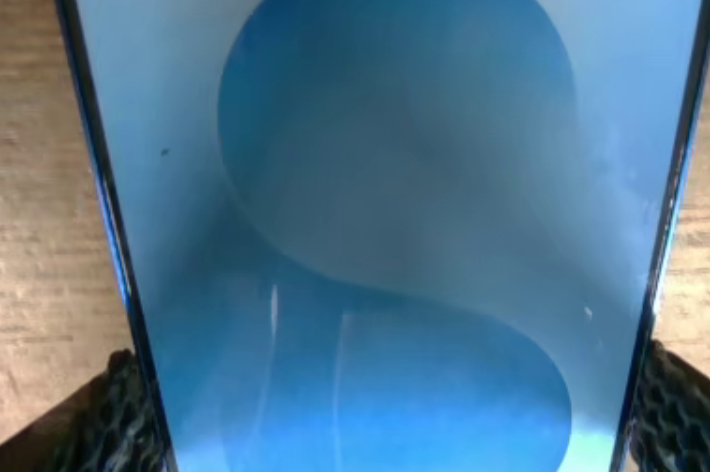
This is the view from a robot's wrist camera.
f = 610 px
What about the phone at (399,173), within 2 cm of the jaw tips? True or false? False.
